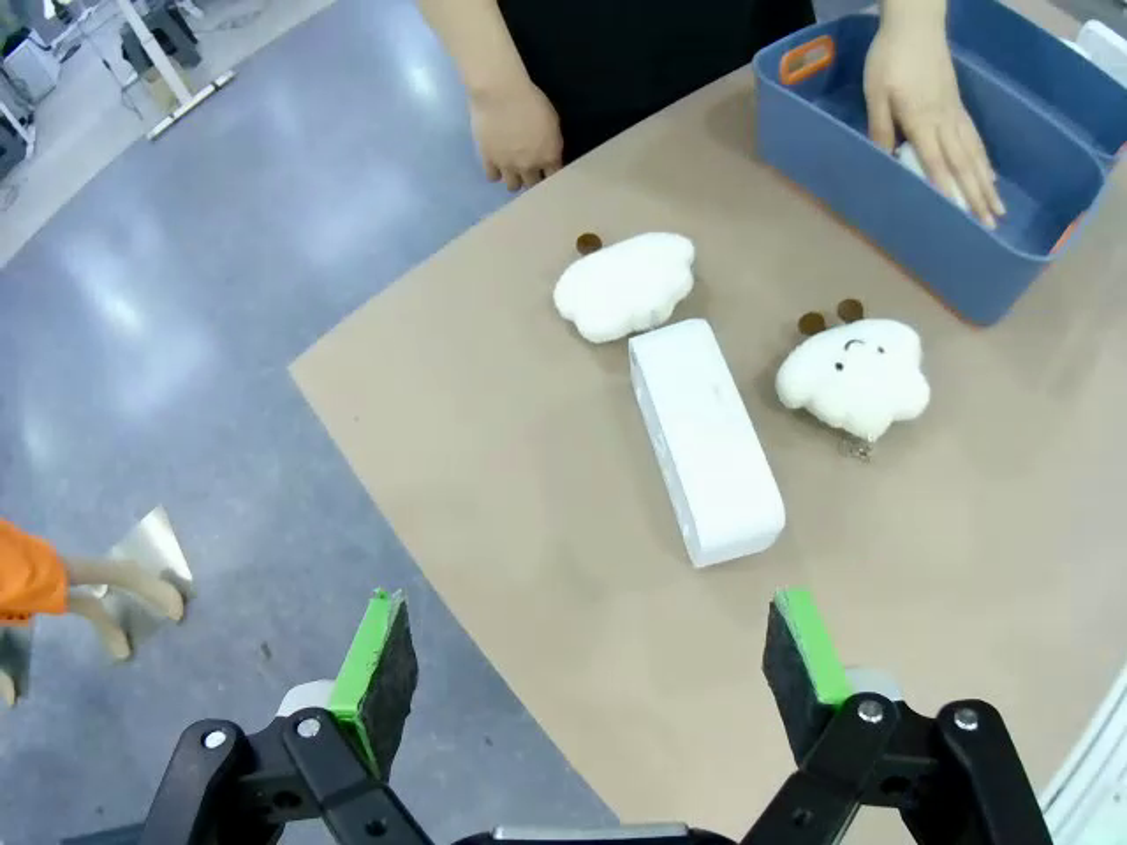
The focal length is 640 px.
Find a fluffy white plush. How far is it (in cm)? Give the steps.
Position in the image: (624, 289)
Edges: (560, 313), (690, 264)
Size in the image = √((690 - 560)² + (313 - 264)²) = 139 px
True size ≈ 9.6 cm
Distance from the camera = focal length × true size / size in the image = 640 × 9.6 / 139 = 44.2 cm
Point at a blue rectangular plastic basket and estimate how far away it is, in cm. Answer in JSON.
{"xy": [953, 254], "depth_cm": 37.8}
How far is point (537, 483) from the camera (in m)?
0.407
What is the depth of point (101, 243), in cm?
198.0
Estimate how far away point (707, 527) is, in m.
0.314
